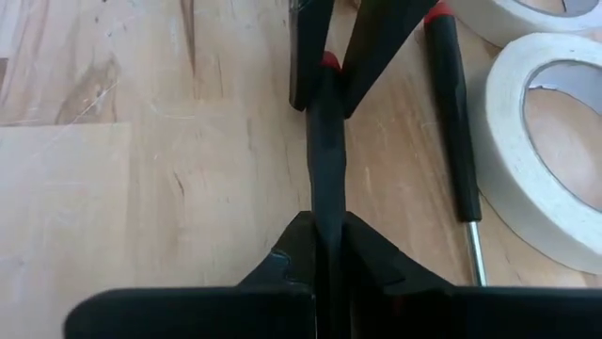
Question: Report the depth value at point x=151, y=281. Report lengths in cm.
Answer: I'd say 9.9 cm.

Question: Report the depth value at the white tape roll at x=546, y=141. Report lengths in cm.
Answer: I'd say 14.8 cm.

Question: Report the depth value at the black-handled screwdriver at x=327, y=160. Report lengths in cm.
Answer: I'd say 10.3 cm.

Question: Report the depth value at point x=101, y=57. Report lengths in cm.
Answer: I'd say 12.5 cm.

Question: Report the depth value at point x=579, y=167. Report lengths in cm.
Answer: I'd say 14.5 cm.

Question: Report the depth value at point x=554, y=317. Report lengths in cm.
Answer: I'd say 3.6 cm.

